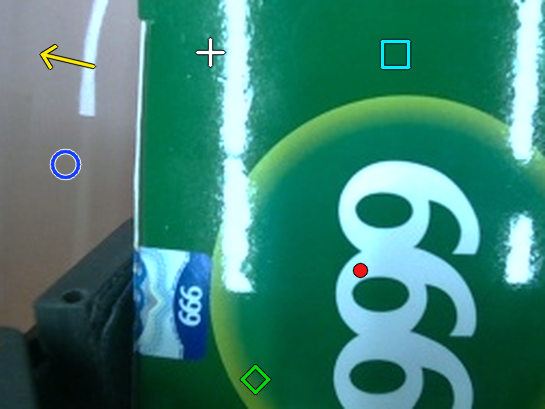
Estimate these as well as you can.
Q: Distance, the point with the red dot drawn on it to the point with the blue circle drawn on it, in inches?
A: 6.2 in
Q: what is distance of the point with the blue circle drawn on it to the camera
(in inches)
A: 7.6 in
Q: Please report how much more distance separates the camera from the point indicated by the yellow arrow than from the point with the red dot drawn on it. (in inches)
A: 5.0 in
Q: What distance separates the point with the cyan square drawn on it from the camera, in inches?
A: 2.6 in
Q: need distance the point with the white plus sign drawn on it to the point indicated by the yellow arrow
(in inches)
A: 6.0 in
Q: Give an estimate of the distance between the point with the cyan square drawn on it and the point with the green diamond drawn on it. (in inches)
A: 2.1 in
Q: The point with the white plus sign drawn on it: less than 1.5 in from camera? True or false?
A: false
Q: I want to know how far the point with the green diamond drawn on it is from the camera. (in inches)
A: 2.8 in
